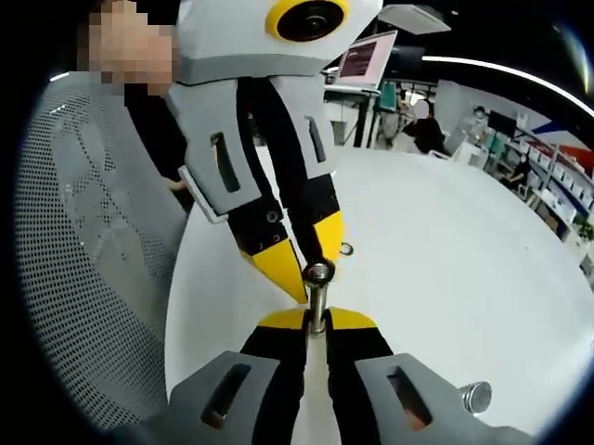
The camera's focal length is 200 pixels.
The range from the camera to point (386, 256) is twenty centimetres.
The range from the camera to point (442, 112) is three hundred seventy-nine centimetres.
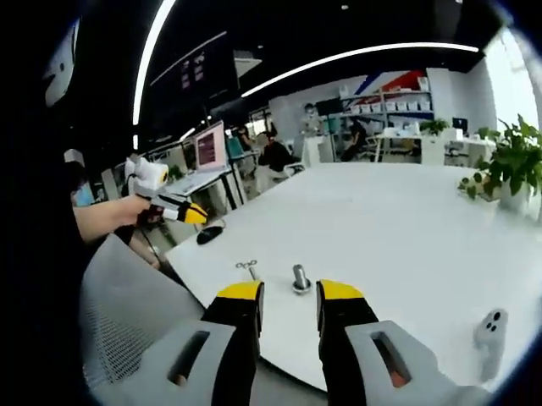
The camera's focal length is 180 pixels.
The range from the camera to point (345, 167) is one hundred thirteen centimetres.
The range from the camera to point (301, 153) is two hundred sixty centimetres.
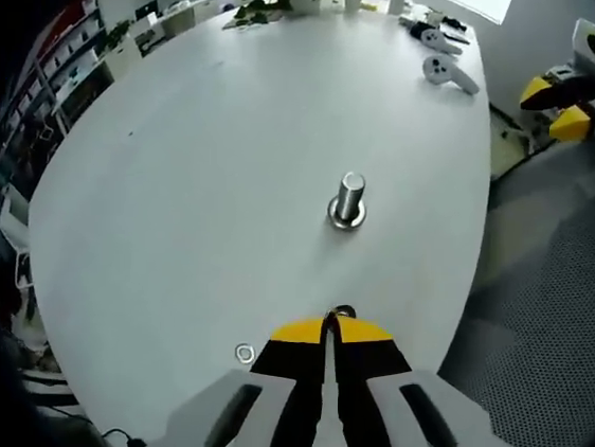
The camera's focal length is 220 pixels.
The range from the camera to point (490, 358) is thirteen centimetres.
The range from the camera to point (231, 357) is eighteen centimetres.
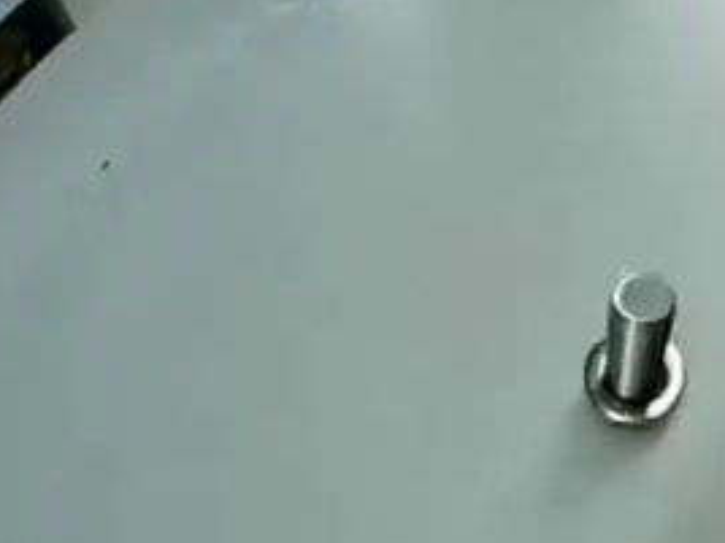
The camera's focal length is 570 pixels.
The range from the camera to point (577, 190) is twenty-six centimetres.
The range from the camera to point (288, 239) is thirty-one centimetres.
